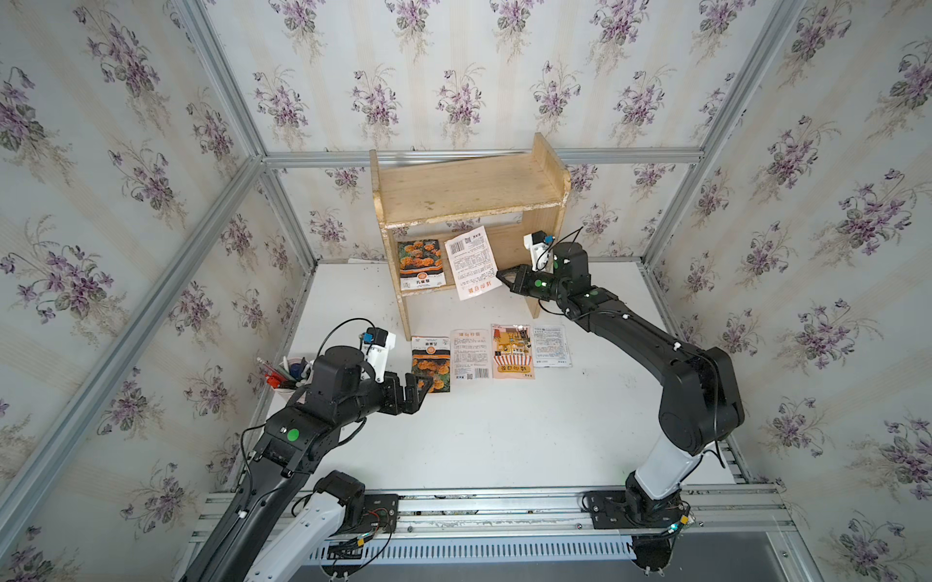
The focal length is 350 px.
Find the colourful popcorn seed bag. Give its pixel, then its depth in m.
(512, 346), 1.011 m
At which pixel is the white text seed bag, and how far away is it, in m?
(551, 346), 1.010 m
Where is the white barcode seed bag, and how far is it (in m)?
(471, 347), 1.009 m
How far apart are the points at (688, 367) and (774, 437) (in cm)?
55.3
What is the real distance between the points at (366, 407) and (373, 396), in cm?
2.1
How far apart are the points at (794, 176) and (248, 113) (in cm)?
125.4
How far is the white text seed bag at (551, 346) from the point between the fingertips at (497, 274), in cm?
30.3
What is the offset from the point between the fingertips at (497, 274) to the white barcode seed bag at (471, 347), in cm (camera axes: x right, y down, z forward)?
-6.2, 20.1, 15.7
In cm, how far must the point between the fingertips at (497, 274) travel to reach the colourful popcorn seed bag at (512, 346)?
25.8
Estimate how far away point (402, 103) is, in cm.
88.8
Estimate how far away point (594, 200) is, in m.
1.109
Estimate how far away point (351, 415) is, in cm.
54.8
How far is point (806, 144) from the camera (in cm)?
72.9
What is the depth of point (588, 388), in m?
0.951
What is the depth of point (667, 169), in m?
1.028
